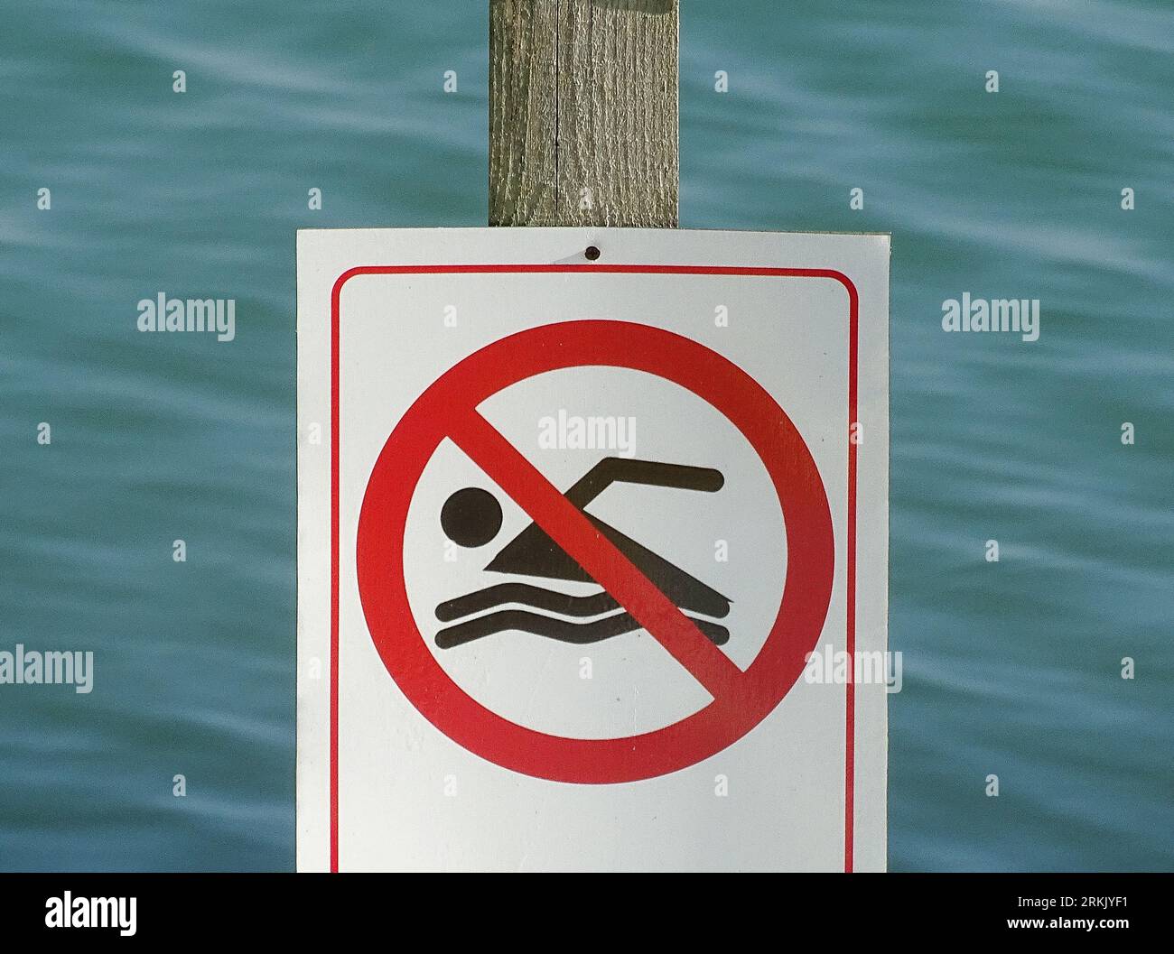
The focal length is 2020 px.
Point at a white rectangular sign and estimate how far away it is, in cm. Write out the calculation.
Pixel: (593, 548)
Opposite edges: (588, 229), (593, 867)
Size in pixels = sqrt((593 - 588)**2 + (867 - 229)**2) = 638 px
Physical size ~ 32.9 cm
Distance = focal length * physical size / size in pixels = 2020 * 32.9 / 638 = 104.2 cm
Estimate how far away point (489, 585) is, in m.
1.033
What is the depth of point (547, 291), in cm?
103.4
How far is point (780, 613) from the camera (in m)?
1.046
